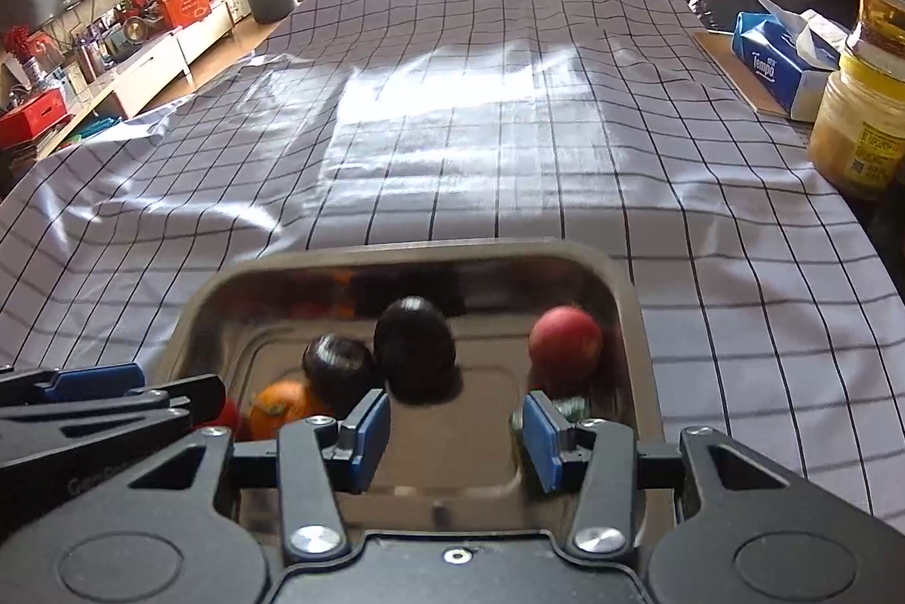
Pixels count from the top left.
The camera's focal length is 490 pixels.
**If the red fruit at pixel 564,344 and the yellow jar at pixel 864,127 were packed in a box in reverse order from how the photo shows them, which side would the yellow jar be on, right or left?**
Left

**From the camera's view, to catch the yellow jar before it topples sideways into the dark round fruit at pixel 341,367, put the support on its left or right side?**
Left

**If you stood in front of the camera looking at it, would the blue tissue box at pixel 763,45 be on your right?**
No

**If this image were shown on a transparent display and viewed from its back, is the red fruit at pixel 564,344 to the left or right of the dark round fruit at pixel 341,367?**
Left

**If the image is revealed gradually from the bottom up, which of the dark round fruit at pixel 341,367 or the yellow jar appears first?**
The dark round fruit

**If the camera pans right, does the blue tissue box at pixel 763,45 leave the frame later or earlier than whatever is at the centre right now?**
Later

